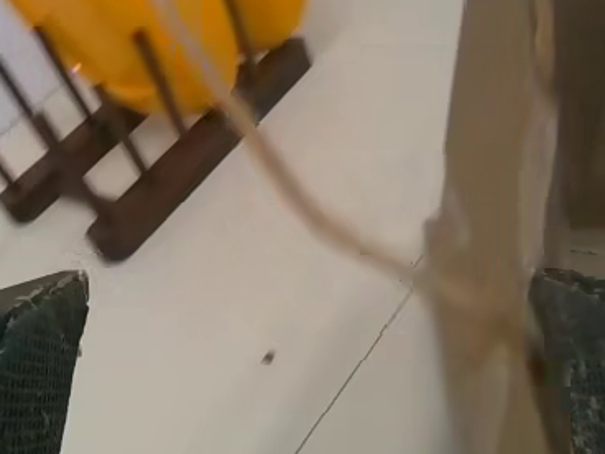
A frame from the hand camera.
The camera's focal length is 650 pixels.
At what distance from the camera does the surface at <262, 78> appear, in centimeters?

Roughly 42.1cm from the viewpoint.

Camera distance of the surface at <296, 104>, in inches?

16.7in from the camera.

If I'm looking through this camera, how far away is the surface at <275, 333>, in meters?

I'd estimate 0.291m.

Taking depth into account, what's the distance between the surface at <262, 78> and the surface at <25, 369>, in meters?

0.365m

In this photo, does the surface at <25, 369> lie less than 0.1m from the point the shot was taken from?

yes

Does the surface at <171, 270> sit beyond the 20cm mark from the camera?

yes

